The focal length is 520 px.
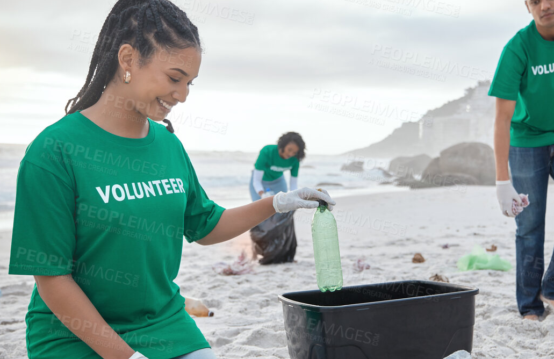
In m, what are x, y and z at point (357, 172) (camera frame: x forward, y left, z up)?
(34.08, -5.31, 0.43)

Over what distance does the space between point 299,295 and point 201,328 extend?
1.39 meters

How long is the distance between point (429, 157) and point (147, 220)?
114ft

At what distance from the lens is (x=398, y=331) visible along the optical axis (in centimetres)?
176

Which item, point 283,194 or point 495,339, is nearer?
point 283,194

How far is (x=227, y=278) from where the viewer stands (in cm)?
489

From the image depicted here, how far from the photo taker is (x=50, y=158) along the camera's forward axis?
1823 mm

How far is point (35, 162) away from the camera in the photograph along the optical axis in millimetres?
1793

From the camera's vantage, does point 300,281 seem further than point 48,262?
Yes

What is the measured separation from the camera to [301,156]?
7.12 m

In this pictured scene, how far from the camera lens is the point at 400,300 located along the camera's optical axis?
5.64 feet

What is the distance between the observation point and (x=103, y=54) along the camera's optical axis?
6.70 ft

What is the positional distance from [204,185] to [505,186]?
18516 mm

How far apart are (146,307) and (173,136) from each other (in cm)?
74

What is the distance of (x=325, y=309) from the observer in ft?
5.50

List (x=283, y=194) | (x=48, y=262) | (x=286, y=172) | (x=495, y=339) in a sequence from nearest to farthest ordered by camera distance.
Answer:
(x=48, y=262) < (x=283, y=194) < (x=495, y=339) < (x=286, y=172)

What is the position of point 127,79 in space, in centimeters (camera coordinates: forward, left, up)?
(196, 51, 34)

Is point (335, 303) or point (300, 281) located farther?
point (300, 281)

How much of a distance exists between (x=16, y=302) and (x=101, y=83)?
2978 millimetres

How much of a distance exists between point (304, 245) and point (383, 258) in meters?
1.61

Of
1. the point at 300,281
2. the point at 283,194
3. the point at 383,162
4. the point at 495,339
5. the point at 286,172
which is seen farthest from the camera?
the point at 383,162

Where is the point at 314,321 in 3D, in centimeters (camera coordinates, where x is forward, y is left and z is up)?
(174, -13, -48)

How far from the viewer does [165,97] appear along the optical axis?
6.44ft
